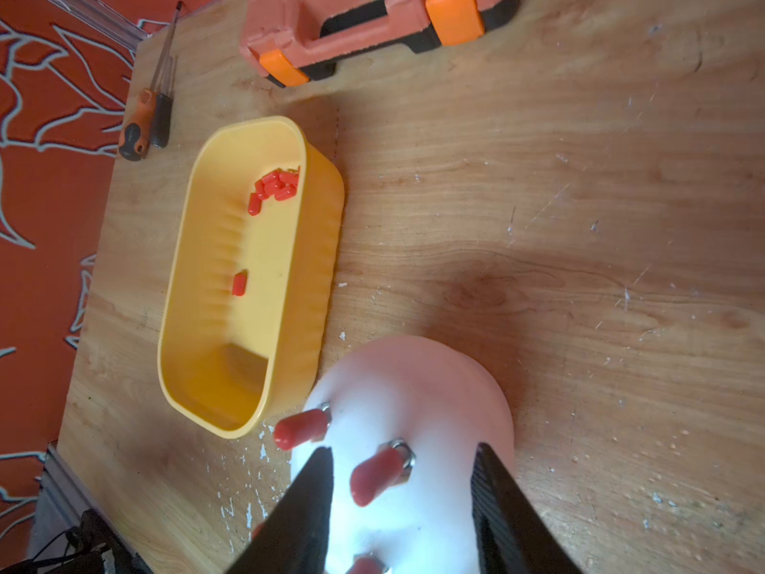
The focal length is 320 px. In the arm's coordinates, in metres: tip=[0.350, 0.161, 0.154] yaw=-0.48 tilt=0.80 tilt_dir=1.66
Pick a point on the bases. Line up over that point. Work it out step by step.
Bases: pixel (405, 455)
Going straight down, the gripper lands at: (459, 428)
Error right in the image ≈ -0.016 m
Error up in the image ≈ -0.007 m
Image right, in the arm's axes = (cos(yaw), sin(yaw)) = (cos(-0.48), sin(-0.48)) = (0.887, -0.462)
Image up, in the arm's axes = (-sin(yaw), cos(yaw)) = (0.462, 0.887)
Move = error right × image right + error up × image up = -0.016 × (0.887, -0.462) + (-0.007) × (0.462, 0.887) = (-0.017, 0.001) m
Target = tip + move = (0.350, 0.161) + (-0.017, 0.001) = (0.333, 0.162) m
Distance to move = √((-0.017)² + 0.001²) = 0.017 m
Lined up before moving (within 0.02 m)? 0.017 < 0.02, so yes
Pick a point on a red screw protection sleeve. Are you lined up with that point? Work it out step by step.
Red screw protection sleeve: pixel (377, 475)
Going straight down, the gripper lands at: (459, 428)
Error right in the image ≈ -0.017 m
Error up in the image ≈ -0.009 m
Image right, in the arm's axes = (cos(yaw), sin(yaw)) = (cos(-0.48), sin(-0.48)) = (0.887, -0.462)
Image up, in the arm's axes = (-sin(yaw), cos(yaw)) = (0.462, 0.887)
Move = error right × image right + error up × image up = -0.017 × (0.887, -0.462) + (-0.009) × (0.462, 0.887) = (-0.019, 0.000) m
Target = tip + move = (0.350, 0.161) + (-0.019, 0.000) = (0.331, 0.161) m
Distance to move = √((-0.019)² + 0.000²) = 0.019 m
Lined up (within 0.02 m)? 0.019 < 0.02, so yes
